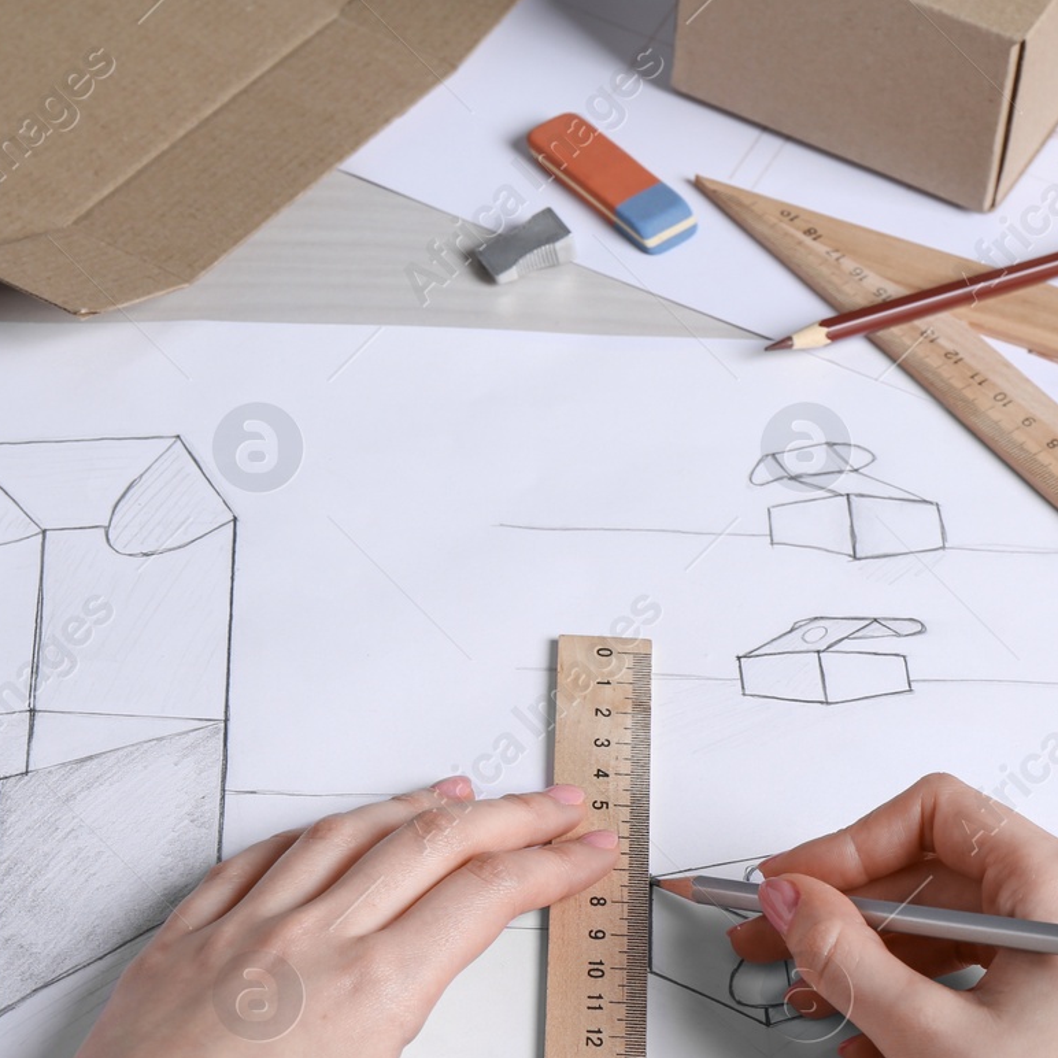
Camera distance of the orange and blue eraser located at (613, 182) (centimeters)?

about 59.3 cm

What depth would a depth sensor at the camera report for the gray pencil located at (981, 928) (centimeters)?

about 44.2 cm

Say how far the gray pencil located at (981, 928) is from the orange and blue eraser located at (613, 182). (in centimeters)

about 26.8 cm

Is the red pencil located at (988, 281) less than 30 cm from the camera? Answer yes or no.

no

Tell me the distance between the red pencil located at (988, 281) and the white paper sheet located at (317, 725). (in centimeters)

about 23.4 cm

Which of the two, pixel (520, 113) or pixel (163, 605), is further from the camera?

pixel (520, 113)

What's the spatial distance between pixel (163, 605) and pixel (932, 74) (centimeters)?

about 26.5 cm

